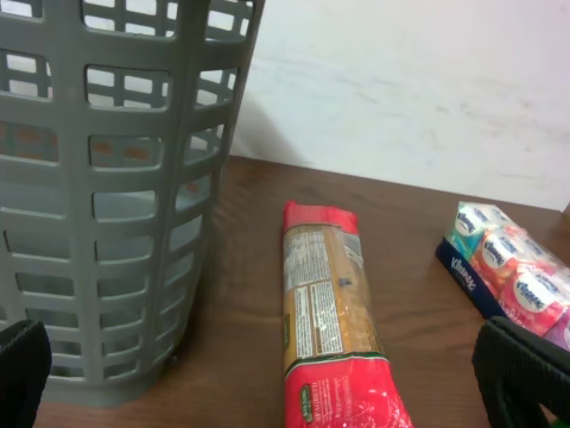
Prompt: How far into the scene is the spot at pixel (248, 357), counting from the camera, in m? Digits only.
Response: 0.298

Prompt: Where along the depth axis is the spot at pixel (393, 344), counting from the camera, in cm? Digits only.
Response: 34.2

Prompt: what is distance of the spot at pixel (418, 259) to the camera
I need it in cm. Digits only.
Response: 46.8

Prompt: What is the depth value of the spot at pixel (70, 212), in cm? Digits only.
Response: 14.4

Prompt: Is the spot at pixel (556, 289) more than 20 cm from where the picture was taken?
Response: Yes

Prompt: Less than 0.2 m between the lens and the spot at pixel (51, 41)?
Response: Yes

